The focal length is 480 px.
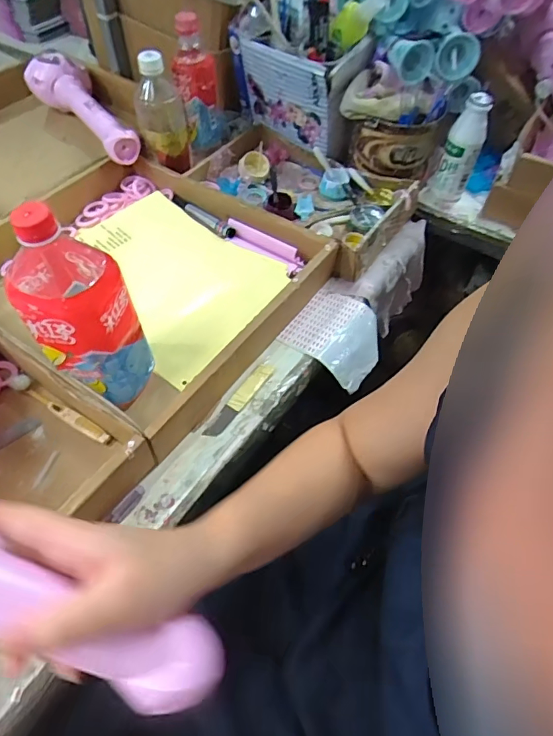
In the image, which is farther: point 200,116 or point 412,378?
point 200,116

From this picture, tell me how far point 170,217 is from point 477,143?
45.4 cm

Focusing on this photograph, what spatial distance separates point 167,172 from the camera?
0.698 m

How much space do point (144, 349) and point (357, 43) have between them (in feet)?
1.776

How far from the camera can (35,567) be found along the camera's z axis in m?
0.258

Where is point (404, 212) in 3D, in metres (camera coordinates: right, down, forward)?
(0.177, -0.216, 0.665)

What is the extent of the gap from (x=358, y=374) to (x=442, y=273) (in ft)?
1.493

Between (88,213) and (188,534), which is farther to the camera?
(88,213)

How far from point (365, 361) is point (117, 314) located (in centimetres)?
30.4

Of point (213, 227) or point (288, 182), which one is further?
point (288, 182)

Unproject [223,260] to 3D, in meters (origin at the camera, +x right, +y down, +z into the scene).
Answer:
(-0.073, -0.148, 0.660)

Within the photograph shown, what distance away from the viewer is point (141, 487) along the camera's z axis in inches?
18.12

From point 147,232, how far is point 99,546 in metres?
0.498

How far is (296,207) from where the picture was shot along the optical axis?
0.713 m

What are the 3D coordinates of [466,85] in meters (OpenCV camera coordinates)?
(0.279, -0.417, 0.708)

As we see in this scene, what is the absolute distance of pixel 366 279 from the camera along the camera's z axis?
641 mm

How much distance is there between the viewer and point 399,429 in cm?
36.4

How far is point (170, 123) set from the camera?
27.47 inches

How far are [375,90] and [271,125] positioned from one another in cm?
18.5

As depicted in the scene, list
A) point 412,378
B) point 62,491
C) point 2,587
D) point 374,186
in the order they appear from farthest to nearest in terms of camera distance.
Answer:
1. point 374,186
2. point 62,491
3. point 412,378
4. point 2,587

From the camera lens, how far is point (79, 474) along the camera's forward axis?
1.545ft

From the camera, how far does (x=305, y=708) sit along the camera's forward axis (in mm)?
413

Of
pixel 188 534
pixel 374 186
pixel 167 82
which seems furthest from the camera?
pixel 374 186
